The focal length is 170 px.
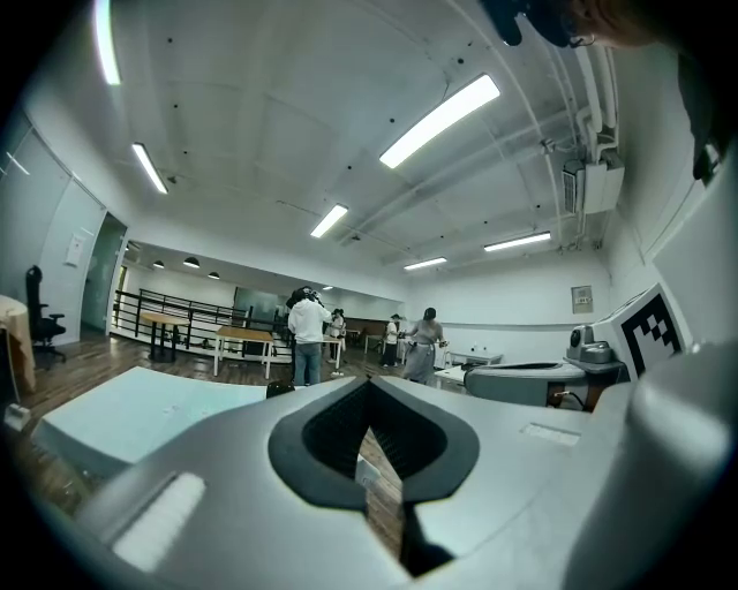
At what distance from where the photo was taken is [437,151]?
1.882 meters

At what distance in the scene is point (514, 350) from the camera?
3344 millimetres

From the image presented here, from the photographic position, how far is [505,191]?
85.30 inches

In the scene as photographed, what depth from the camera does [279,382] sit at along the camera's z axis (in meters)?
0.857

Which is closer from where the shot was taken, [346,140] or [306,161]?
[346,140]

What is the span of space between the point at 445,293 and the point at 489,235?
2263 mm

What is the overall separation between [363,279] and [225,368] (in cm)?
411.4

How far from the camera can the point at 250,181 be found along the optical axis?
8.833 feet

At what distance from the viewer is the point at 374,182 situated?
2.711m

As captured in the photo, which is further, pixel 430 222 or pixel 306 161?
pixel 430 222

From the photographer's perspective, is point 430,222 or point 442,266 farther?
point 442,266

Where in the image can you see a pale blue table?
[128, 415]

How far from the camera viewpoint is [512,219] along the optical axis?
8.769ft

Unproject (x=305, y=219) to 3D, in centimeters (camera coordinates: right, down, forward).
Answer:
(-153.5, -175.7, 390.3)

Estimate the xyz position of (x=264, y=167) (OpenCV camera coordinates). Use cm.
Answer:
(-183.1, -220.0, 241.6)

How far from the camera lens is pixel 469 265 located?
4.565m

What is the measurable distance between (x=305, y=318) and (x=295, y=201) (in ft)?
8.498

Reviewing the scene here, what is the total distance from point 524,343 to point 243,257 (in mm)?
6763
